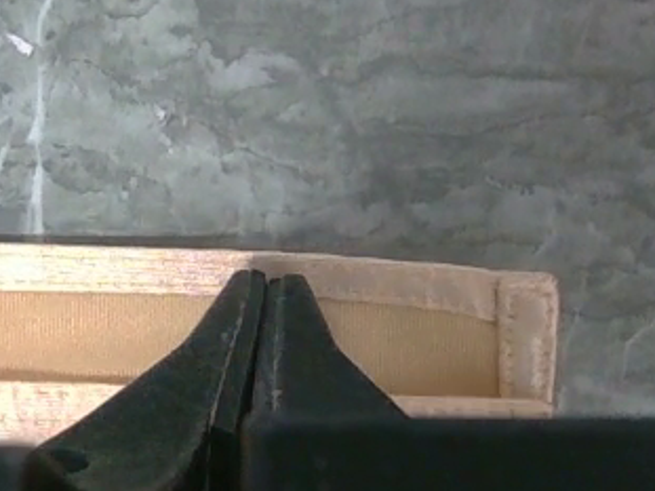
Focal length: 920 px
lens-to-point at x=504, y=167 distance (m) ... 0.16
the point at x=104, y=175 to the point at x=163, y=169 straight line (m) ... 0.01
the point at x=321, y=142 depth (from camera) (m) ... 0.15
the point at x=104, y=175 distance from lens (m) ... 0.15
